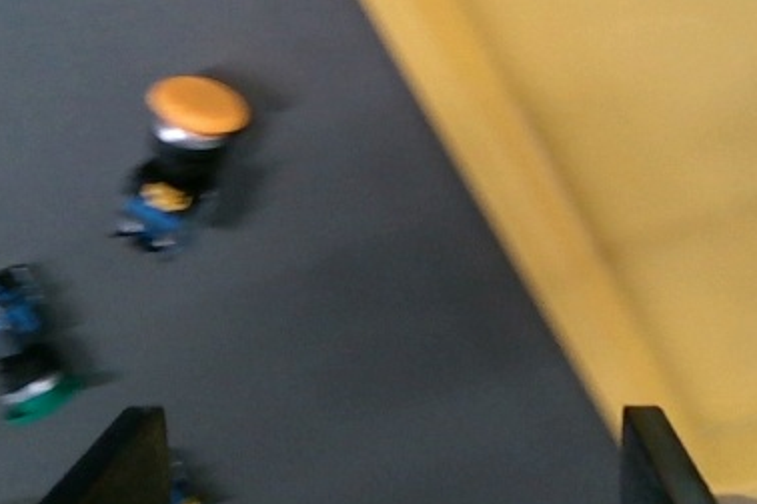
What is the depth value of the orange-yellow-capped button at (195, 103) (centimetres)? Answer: 32.7 centimetres
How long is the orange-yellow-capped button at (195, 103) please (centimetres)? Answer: 4.1 centimetres
